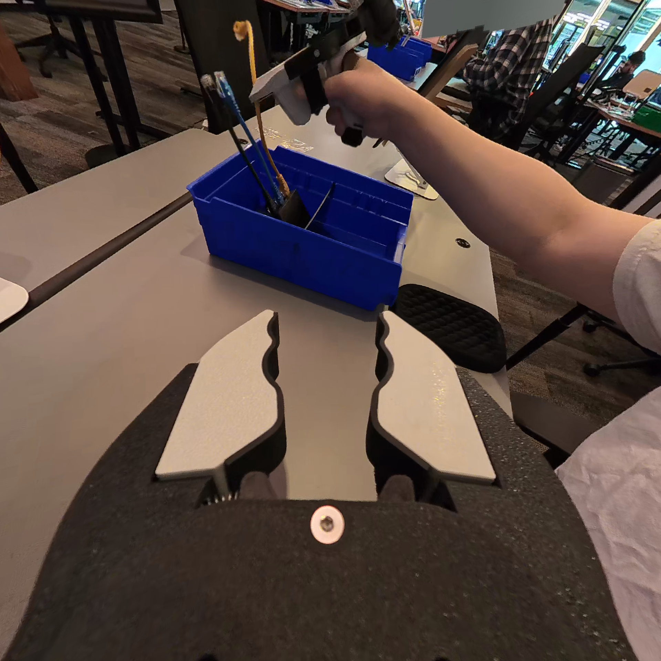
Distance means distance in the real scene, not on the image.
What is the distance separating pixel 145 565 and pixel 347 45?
43.5 centimetres

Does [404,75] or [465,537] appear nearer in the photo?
[465,537]

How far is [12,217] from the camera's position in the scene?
0.382m

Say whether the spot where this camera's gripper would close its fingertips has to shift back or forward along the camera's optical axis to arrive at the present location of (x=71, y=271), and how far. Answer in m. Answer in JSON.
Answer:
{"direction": "forward", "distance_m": 0.204}

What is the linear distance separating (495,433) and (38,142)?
8.952 feet

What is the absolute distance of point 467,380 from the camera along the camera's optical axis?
8.8 cm

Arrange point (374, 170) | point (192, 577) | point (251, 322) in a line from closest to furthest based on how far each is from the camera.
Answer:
point (192, 577) → point (251, 322) → point (374, 170)

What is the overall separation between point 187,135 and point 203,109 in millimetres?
2630

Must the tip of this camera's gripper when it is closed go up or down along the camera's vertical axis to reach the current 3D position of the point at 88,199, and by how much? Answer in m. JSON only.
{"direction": "up", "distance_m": 0.200}

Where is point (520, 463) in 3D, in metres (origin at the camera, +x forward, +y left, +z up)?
(0.064, -0.044, -0.031)

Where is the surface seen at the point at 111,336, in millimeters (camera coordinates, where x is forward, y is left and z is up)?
(307, 243, -7)

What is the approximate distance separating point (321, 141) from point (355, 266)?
0.752 m

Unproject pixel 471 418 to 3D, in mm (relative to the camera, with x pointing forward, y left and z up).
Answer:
(75, -38, -24)

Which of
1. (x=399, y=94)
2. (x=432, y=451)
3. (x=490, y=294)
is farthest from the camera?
(x=490, y=294)

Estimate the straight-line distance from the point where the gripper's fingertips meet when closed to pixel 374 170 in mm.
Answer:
849

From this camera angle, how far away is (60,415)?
0.826 feet

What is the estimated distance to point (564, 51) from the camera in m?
3.957

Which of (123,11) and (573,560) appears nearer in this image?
(573,560)

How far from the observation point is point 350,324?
0.396 metres

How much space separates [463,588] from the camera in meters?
0.043

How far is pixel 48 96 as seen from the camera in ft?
6.819

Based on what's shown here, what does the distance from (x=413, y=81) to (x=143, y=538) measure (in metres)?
2.163

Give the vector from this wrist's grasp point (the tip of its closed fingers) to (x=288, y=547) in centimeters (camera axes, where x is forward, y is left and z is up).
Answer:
(-9.8, 0.6, -4.4)

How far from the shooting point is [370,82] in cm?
31.3

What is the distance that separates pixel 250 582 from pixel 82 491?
42 millimetres

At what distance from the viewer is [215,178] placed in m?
0.381

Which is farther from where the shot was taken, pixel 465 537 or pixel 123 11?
pixel 123 11
